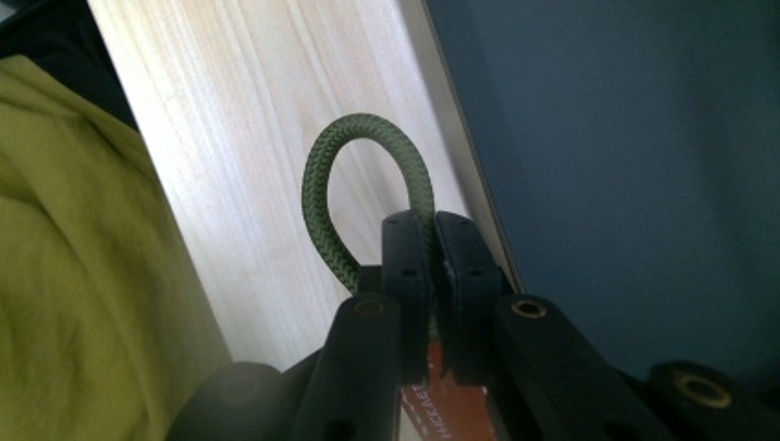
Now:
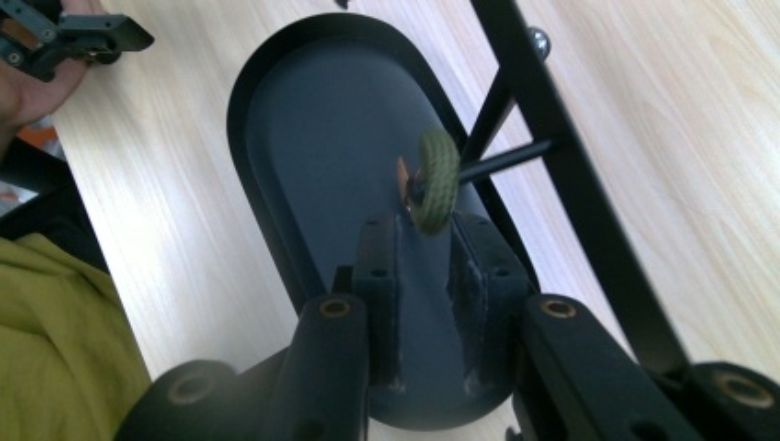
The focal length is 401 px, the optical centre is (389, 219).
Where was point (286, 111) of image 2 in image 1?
out of view
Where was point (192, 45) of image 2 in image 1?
out of view
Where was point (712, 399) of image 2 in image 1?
on the gripper
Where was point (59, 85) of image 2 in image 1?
out of view
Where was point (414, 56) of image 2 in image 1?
out of view
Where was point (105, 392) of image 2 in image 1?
[133, 297]
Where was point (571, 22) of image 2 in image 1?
out of view
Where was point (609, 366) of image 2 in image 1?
on the gripper
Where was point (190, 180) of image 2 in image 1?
out of view
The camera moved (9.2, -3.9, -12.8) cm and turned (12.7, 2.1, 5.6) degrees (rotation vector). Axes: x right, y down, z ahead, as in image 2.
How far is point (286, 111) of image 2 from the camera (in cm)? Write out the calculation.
In image 1: out of view, so can't triangulate
Depth by eye ≈ 30.8 cm
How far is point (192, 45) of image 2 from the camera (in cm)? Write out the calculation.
In image 1: out of view, so can't triangulate
Depth by eye ≈ 31.9 cm
